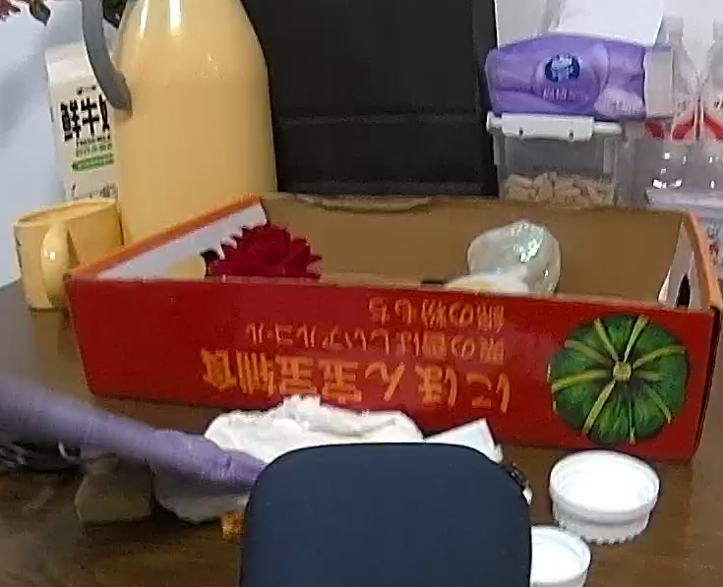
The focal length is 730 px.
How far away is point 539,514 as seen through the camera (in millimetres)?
264

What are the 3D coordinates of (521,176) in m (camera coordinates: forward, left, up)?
(0.619, -0.136, 0.104)

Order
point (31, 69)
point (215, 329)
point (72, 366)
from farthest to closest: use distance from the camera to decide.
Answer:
point (31, 69), point (72, 366), point (215, 329)

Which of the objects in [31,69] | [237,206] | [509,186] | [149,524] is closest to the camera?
[149,524]

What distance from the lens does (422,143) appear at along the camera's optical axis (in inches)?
25.77

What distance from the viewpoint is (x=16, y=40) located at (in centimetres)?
90.7

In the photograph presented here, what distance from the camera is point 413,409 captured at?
0.331 m

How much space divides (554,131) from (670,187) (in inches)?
5.70

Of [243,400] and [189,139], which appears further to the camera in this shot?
[189,139]

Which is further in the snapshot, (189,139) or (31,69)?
(31,69)

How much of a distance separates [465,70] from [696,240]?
29.8cm

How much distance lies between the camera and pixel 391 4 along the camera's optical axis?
2.061 feet

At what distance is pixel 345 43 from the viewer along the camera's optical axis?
658 mm

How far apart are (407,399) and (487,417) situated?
37 millimetres

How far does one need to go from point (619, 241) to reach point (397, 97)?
258 mm

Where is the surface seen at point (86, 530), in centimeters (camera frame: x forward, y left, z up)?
(27.5, 11.4, -9.3)

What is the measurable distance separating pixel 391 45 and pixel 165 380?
398mm

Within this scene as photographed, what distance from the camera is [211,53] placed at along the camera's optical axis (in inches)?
22.31

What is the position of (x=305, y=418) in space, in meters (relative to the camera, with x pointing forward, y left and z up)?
(0.331, 0.026, -0.057)

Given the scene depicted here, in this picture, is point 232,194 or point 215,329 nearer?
point 215,329

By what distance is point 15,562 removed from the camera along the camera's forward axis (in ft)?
0.834

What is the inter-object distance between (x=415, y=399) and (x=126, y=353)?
0.530 feet

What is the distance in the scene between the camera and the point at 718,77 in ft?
2.052
